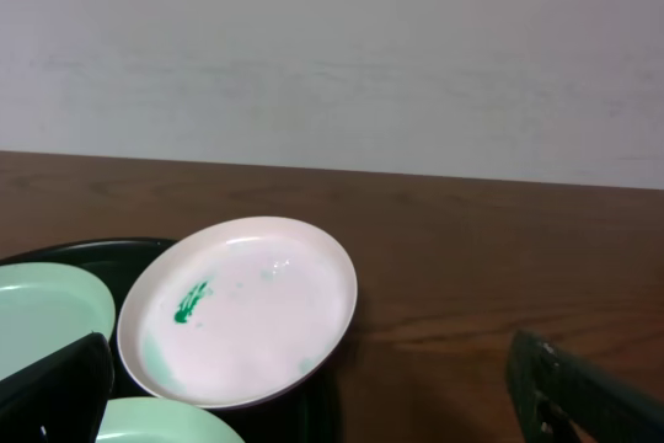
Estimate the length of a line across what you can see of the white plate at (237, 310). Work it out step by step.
Physical span ≈ 18.0 cm
Edges: (130, 375), (346, 251)
Span in the image = √((346 − 130)² + (375 − 251)²) = 249 px
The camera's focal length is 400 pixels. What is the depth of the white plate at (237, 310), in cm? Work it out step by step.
Distance = focal length × physical span ÷ span in the image = 400 × 18.0 ÷ 249 = 28.9 cm
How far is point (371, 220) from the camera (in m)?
0.485
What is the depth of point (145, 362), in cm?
27.9
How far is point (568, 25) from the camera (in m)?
0.480
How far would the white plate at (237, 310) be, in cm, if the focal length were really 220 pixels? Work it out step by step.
Distance = focal length × physical span ÷ span in the image = 220 × 18.0 ÷ 249 = 15.9 cm
